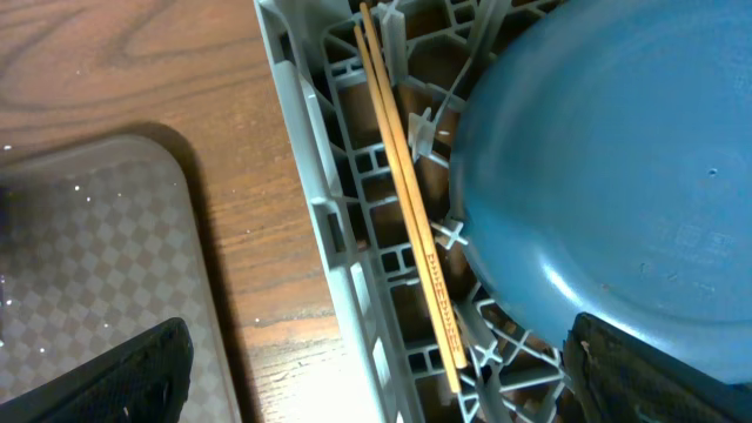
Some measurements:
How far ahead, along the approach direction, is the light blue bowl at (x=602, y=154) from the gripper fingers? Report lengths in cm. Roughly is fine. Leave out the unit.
8
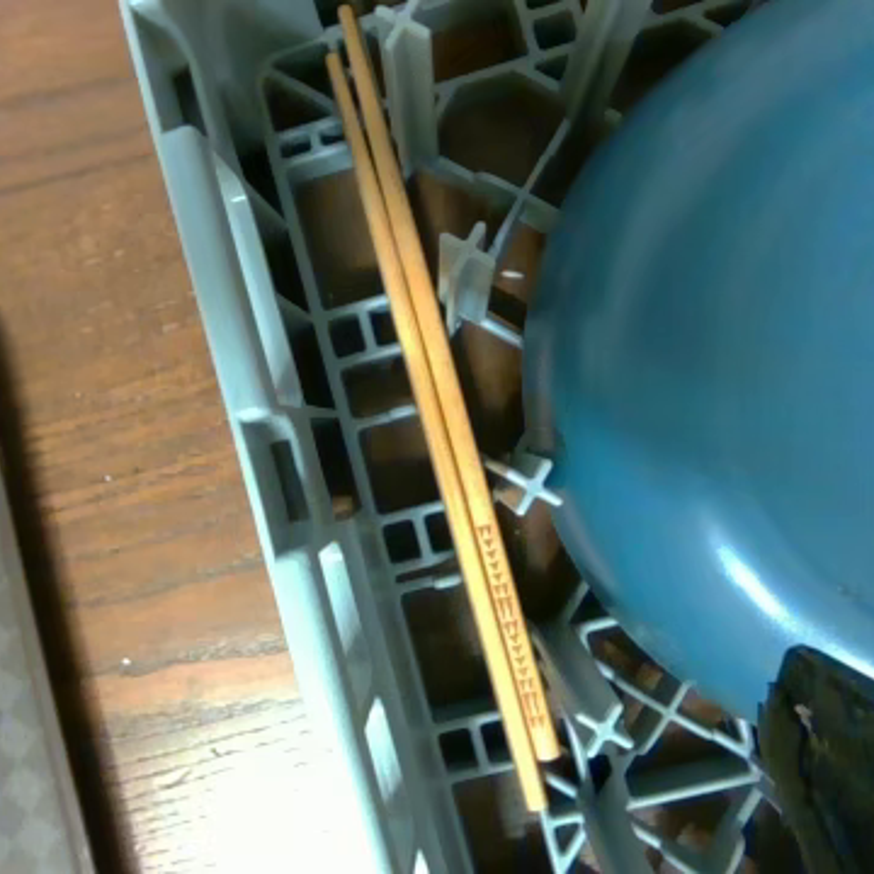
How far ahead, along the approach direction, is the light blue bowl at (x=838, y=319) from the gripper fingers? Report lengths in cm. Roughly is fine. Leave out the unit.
8
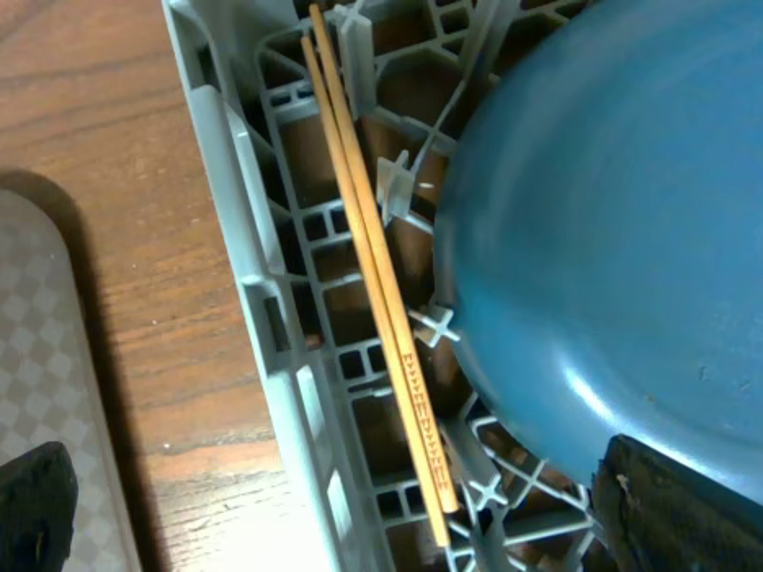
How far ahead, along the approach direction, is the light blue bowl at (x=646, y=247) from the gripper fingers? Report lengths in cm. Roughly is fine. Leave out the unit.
8
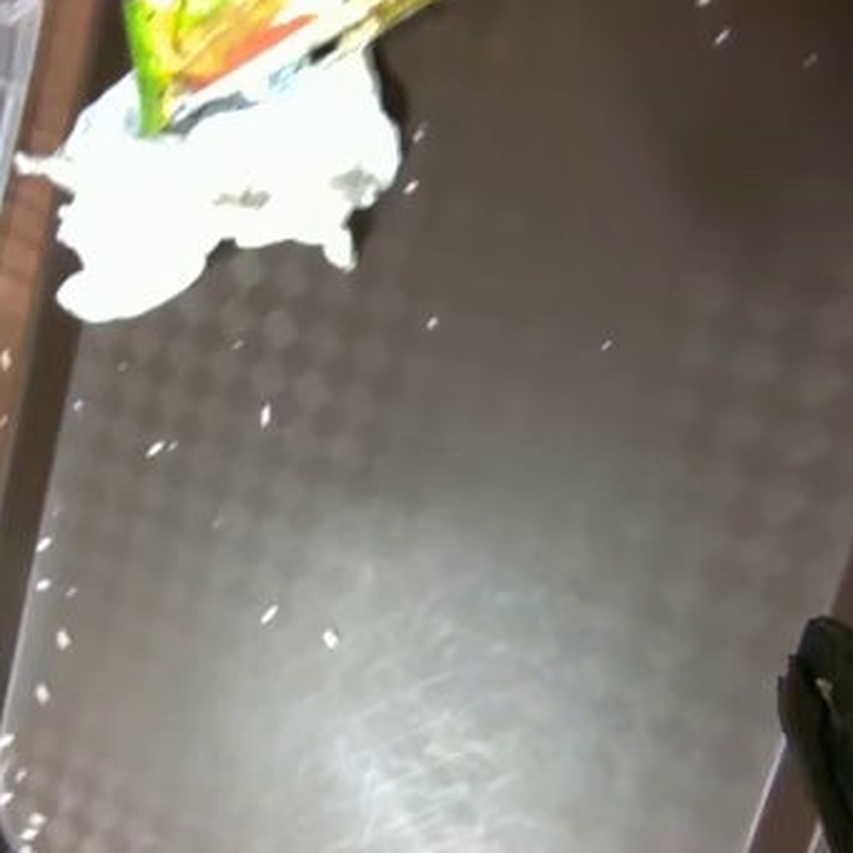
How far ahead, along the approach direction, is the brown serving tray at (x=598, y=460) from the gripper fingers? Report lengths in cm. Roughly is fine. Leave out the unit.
15
